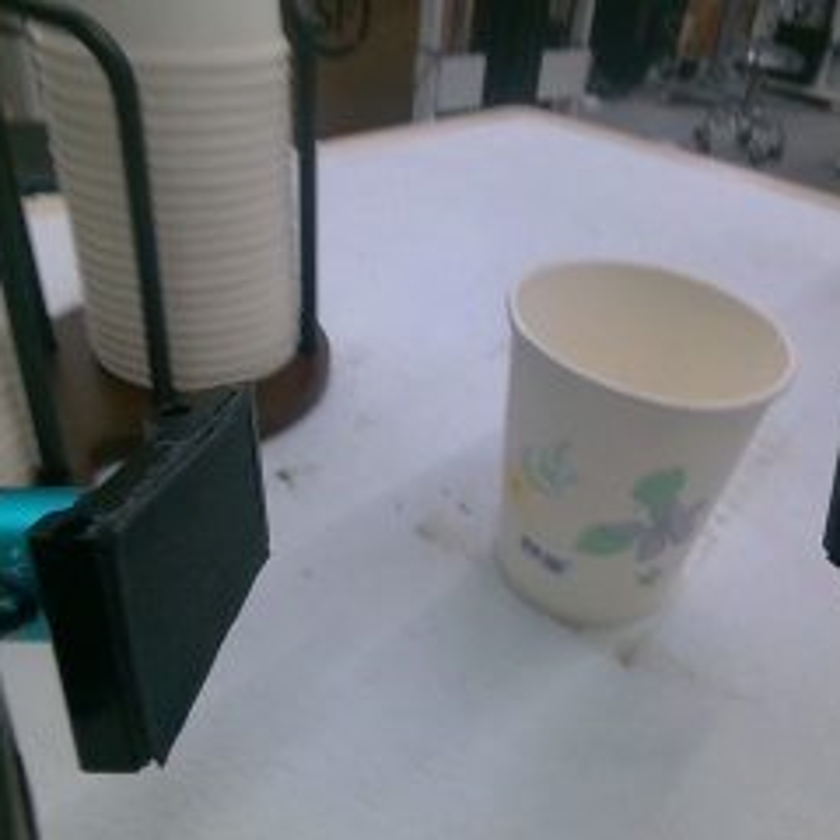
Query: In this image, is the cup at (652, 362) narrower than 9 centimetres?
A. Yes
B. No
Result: A
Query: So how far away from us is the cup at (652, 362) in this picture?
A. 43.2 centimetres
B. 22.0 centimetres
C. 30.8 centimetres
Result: B
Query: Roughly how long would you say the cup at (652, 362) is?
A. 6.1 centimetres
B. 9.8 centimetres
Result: B
